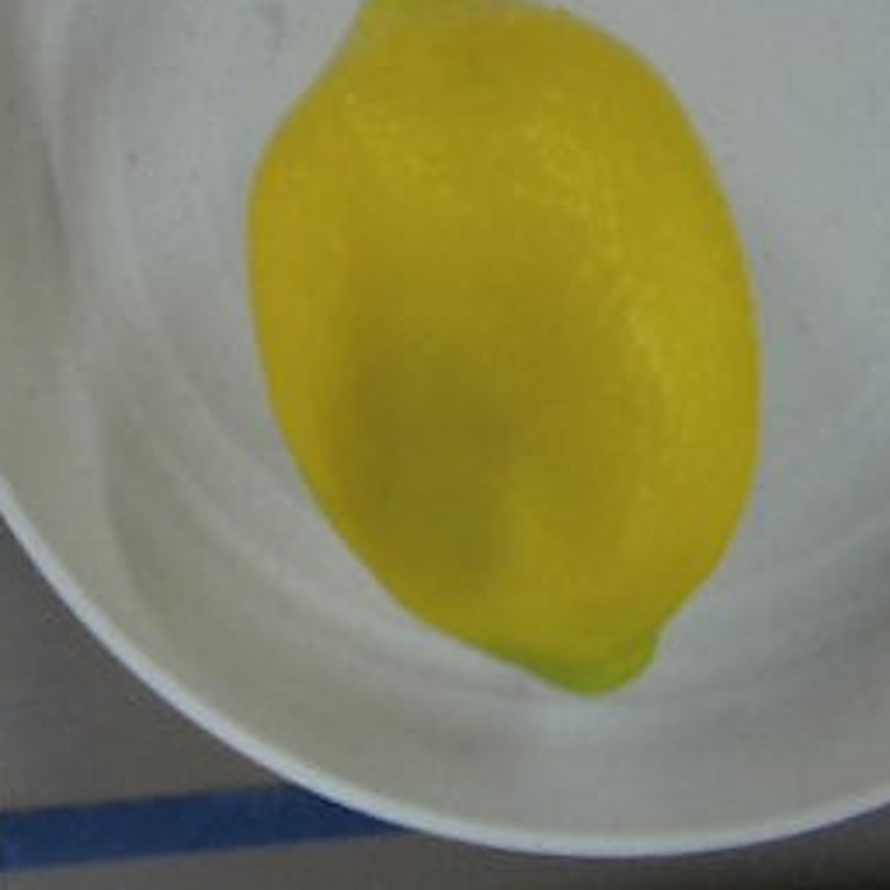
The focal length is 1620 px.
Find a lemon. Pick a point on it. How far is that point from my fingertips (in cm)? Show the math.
Where the fingertips would meet: at (473, 815), depth ≈ 16.0 cm
Lemon: at (498, 276), depth ≈ 18.3 cm
Ahead = object depth - fingertip depth = 18.3 - 16.0 = 2.3 cm
Right of the fingertips ≈ 0.5 cm
Down from the fingertips ≈ -5.3 cm
Distance = √(ahead² + right² + down²) = √(2.3² + 0.5² + (-5.3)²) = 5.8 cm
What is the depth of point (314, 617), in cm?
23.6
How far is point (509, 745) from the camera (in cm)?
23.4
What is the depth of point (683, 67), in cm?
23.7
